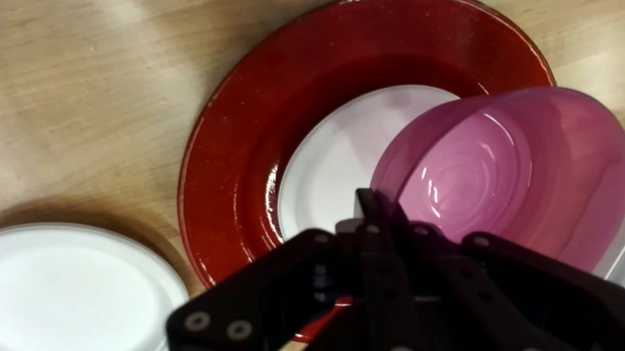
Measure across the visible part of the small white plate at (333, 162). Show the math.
True size ≈ 12.0 cm
Opposite edges: (280, 231), (410, 85)
Size in pixels = √((410 − 280)² + (231 − 85)²) = 195 px
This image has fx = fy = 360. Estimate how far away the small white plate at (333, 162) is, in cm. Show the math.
Depth = focal length × true size / size in pixels = 360 × 12.0 / 195 = 22.2 cm
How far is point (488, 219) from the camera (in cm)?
19.9
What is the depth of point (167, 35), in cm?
18.8
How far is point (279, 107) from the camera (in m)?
0.203
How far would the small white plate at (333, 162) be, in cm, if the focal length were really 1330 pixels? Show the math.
Depth = focal length × true size / size in pixels = 1330 × 12.0 / 195 = 81.8 cm
